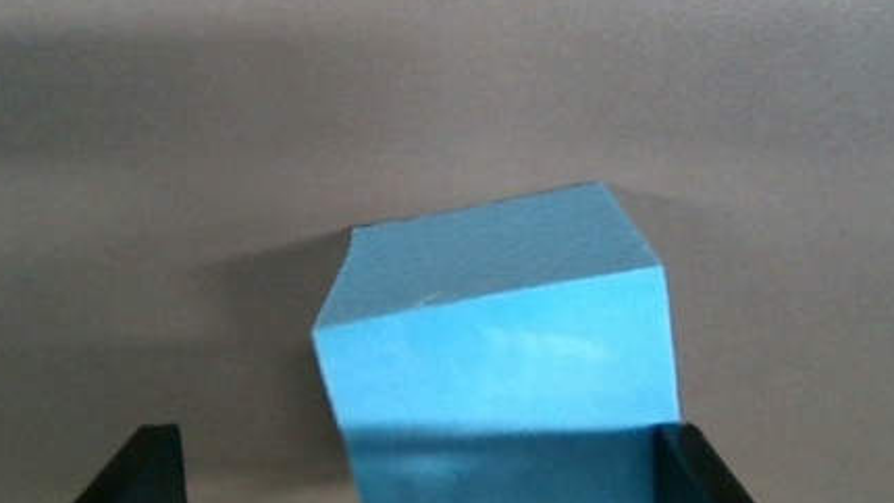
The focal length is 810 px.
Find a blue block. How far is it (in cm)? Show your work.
Location: (495, 339)
Opposite edges: (343, 436), (675, 376)
Span in the image = √((675 - 343)² + (436 - 376)²) = 337 px
True span ≈ 5.8 cm
Distance from the camera = focal length · true span / span in the image = 810 · 5.8 / 337 = 13.9 cm
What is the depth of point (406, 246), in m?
0.167
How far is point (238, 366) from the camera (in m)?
0.193
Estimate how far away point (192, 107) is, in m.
0.181
